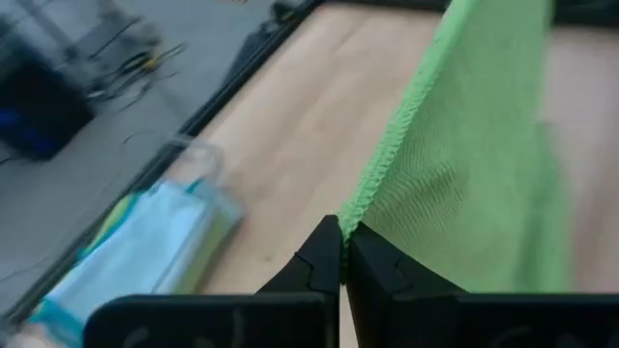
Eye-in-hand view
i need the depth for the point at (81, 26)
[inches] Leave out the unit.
108.6
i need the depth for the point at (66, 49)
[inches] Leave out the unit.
103.3
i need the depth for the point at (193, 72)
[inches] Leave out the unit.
87.6
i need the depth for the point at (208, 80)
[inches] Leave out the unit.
84.0
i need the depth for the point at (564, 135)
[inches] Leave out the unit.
15.3
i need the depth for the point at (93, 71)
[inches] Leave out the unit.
99.2
